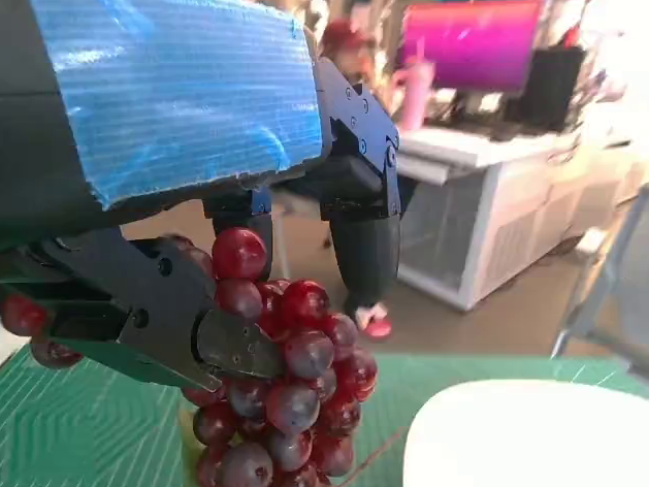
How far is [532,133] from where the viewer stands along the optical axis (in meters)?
1.953

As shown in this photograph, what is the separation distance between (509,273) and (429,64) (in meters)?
1.215

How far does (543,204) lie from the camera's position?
216.3 centimetres

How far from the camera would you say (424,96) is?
155.4cm

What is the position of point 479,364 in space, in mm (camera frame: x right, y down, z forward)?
(157, 123, 408)

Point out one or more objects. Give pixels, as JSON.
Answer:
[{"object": "grapes", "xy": [283, 389]}]

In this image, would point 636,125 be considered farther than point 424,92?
Yes

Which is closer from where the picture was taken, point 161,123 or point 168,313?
point 161,123

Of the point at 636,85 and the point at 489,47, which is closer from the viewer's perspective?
the point at 489,47

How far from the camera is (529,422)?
301 millimetres

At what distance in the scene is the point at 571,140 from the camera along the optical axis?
209.8cm

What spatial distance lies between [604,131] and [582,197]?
0.412 m

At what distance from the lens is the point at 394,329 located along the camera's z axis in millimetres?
1742

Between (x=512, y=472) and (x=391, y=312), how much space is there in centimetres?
160.0

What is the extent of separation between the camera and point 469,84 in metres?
1.880

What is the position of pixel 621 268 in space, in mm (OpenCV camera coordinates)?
(684, 58, 923)

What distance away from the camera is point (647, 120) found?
2711 mm

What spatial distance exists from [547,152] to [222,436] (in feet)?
7.138
